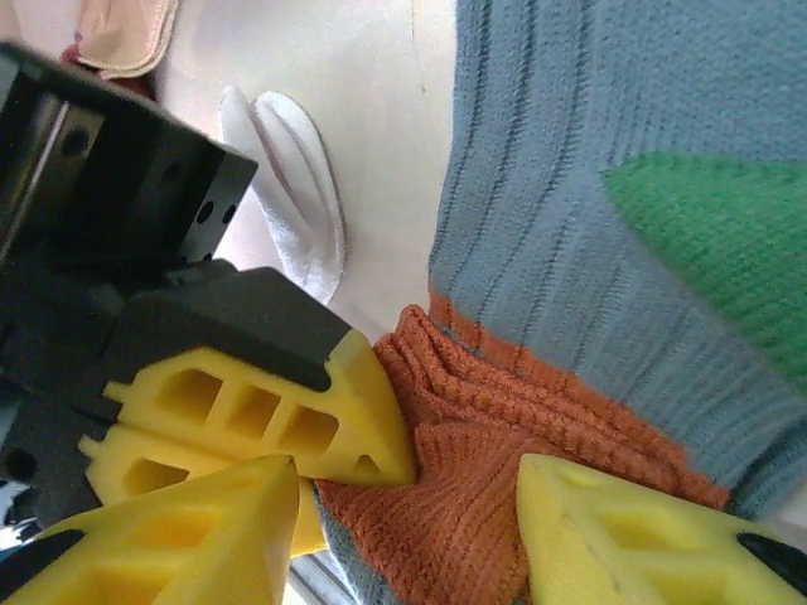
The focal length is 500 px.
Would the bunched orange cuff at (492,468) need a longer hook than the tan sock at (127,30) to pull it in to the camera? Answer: no
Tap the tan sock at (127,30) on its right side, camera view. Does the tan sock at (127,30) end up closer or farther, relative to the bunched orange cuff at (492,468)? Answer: farther
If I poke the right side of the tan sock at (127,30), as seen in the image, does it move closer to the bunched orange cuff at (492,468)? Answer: no
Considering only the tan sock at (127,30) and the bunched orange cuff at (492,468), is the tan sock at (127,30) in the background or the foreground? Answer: the background
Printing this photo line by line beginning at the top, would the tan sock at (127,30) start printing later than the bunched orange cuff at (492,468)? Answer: no
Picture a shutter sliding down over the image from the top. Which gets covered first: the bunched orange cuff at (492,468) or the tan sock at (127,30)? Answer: the tan sock
